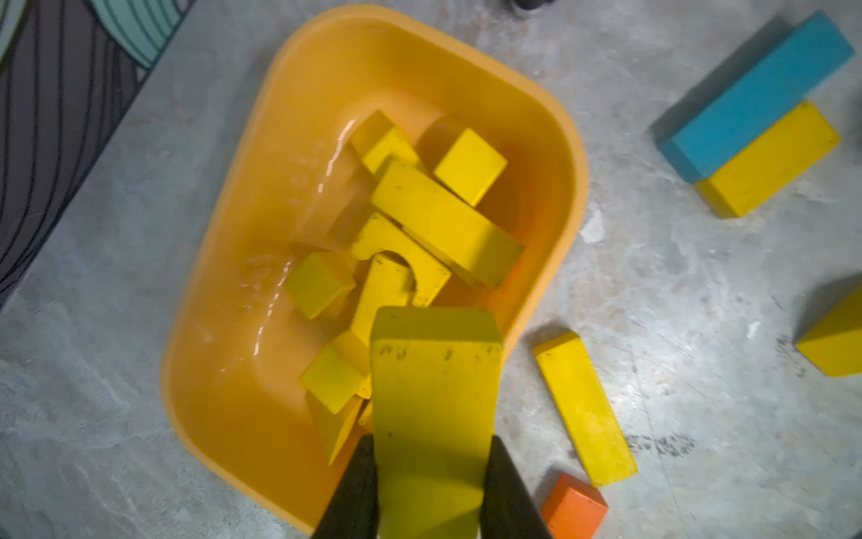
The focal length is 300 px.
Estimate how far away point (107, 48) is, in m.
0.220
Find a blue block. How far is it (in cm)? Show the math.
Position in the image: (764, 83)
Opposite edges: (739, 78), (775, 121)
Span in pixels = sqrt((775 - 739)^2 + (121 - 78)^2) = 56 px
True span ≈ 2.9 cm
Distance from the camera = focal length * true span / span in pixels = 300 * 2.9 / 56 = 15.5 cm
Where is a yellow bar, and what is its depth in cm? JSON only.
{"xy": [758, 169], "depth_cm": 17.0}
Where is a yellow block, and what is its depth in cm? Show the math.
Position in the image: (561, 356)
Opposite edges: (563, 420), (607, 400)
Span in pixels = sqrt((607 - 563)^2 + (420 - 400)^2) = 48 px
True span ≈ 3.0 cm
Distance from the camera = focal length * true span / span in pixels = 300 * 3.0 / 48 = 18.8 cm
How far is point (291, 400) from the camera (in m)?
0.229
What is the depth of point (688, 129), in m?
0.172
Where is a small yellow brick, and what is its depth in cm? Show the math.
Position in the image: (318, 281)
Opposite edges: (303, 259), (334, 302)
Span in pixels = sqrt((334 - 303)^2 + (302 - 259)^2) = 53 px
True span ≈ 3.2 cm
Distance from the camera = focal length * true span / span in pixels = 300 * 3.2 / 53 = 18.1 cm
